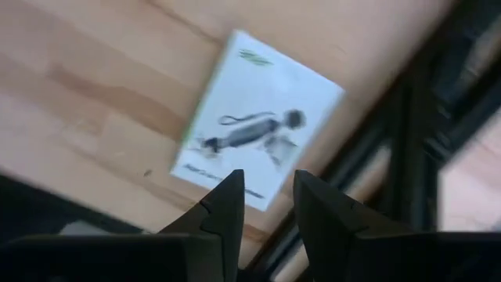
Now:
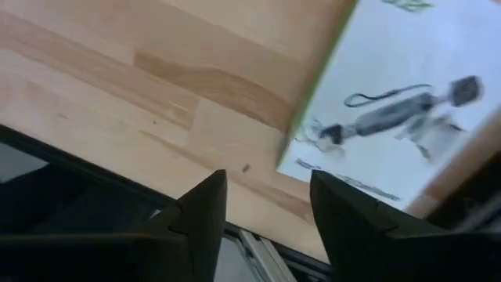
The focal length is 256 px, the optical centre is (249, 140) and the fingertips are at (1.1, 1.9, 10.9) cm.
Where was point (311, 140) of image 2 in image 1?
[197, 149]
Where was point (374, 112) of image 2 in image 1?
[239, 130]
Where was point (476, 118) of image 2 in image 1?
[303, 138]
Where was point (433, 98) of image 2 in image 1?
[276, 122]
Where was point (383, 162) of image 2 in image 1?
[249, 168]
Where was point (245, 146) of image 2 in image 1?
[146, 152]
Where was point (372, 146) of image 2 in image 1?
[241, 155]
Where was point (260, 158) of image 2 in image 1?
[157, 163]
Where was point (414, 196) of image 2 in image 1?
[273, 194]
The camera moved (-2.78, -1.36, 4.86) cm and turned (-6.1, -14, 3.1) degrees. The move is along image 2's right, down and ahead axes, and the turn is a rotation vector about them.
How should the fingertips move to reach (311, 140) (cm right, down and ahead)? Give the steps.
In image 1: (197, 149)
Lens distortion: small
With the camera's turn undone = (197, 149) rotated by (6.1, 14, -3.1) degrees = (260, 123)
Disparity in x = 260 − 311 = -51 px
Pixels from centre = 260 − 249 = 11 px
Depth = (focal length × move right − pixels from centre × move ahead) ÷ disparity = (256 × (-2.78) − 11 × 4.86) ÷ (-51) = (-711.68 − 53.46) ÷ (-51) = -765.14 ÷ (-51) = 15.0 cm
Right of the camera = (x − centre x) × depth ÷ focal length = (311 − 249) × 15.0 ÷ 256 = 3.6 cm
Down from the camera = (y − centre y) × depth ÷ focal length = (140 − 140) × 15.0 ÷ 256 = 0.0 cm
From the fingertips = (right, down, depth) − fingertips = (3.6, 0.0, 15.0) − (1.1, 1.9, 10.9) = (2.5, -1.9, 4.1) cm
Between the fingers? no
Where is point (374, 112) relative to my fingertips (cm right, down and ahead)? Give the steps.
In image 1: (239, 130)
Lens distortion: small
With the camera's turn undone = (239, 130) rotated by (6.1, 14, -3.1) degrees = (301, 101)
Disparity in x = 301 − 374 = -73 px
Pixels from centre = 301 − 249 = 52 px
Depth = (focal length × move right − pixels from centre × move ahead) ÷ disparity = (256 × (-2.78) − 52 × 4.86) ÷ (-73) = (-711.68 − 252.72) ÷ (-73) = -964.4 ÷ (-73) = 13.2 cm
Right of the camera = (x − centre x) × depth ÷ focal length = (374 − 249) × 13.2 ÷ 256 = 6.4 cm
Down from the camera = (y − centre y) × depth ÷ focal length = (112 − 140) × 13.2 ÷ 256 = -1.4 cm
From the fingertips = (right, down, depth) − fingertips = (6.4, -1.4, 13.2) − (1.1, 1.9, 10.9) = (5.3, -3.3, 2.3) cm
Between the fingers? no
